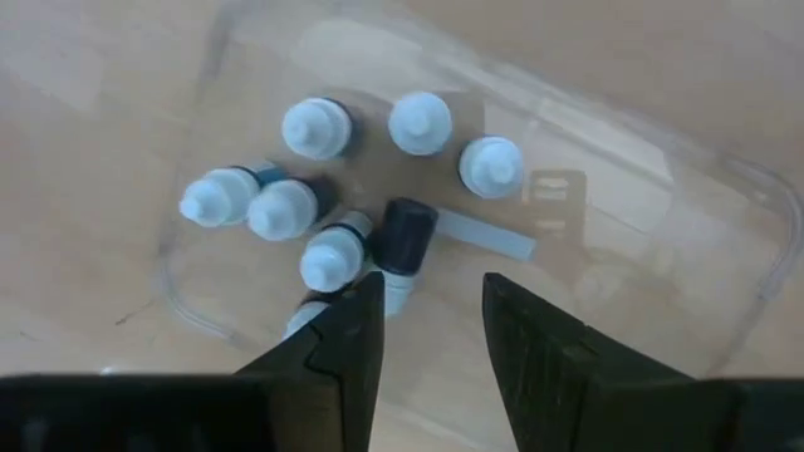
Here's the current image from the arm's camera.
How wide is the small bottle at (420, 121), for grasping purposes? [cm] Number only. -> 1.7
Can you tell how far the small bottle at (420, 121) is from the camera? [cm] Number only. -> 10.5
